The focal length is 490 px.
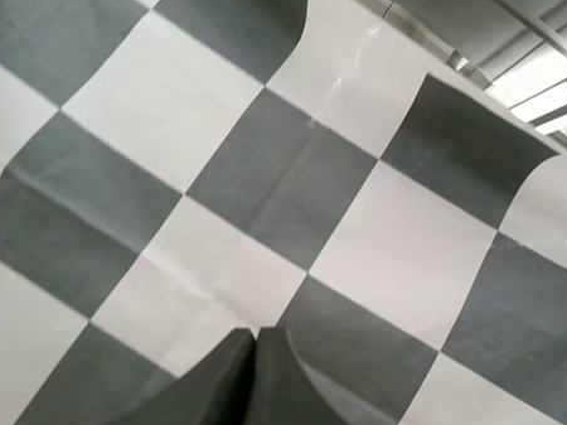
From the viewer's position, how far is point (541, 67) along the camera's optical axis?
4.982ft

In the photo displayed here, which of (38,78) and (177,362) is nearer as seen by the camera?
(177,362)

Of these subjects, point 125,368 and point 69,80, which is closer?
point 125,368

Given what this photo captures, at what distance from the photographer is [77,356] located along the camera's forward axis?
0.474 metres

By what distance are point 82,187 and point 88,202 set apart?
0.017 m

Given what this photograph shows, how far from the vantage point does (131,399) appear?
472 mm

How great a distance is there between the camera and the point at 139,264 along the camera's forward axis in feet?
1.659

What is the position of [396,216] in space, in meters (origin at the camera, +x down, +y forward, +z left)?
(0.004, 0.543, -0.127)

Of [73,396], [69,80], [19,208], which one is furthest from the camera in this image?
[69,80]

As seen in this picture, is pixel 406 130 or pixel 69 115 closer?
pixel 69 115

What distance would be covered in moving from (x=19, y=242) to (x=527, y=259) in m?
0.541

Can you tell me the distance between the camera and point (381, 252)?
1.731 ft

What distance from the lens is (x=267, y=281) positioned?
514 millimetres

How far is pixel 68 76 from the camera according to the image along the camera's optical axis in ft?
1.764

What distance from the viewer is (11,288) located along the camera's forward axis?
48.1 cm

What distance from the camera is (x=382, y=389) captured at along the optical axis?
48.8cm

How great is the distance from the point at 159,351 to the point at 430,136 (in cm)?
38.5

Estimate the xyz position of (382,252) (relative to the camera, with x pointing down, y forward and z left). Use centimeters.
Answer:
(4.4, 52.8, -10.8)

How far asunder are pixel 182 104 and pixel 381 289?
0.979 feet

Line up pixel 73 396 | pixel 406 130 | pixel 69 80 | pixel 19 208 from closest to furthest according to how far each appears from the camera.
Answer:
pixel 73 396, pixel 19 208, pixel 69 80, pixel 406 130

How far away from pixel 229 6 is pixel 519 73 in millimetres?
1338

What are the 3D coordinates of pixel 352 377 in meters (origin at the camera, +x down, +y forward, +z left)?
(0.168, 0.490, -0.070)

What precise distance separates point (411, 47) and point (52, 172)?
17.30 inches
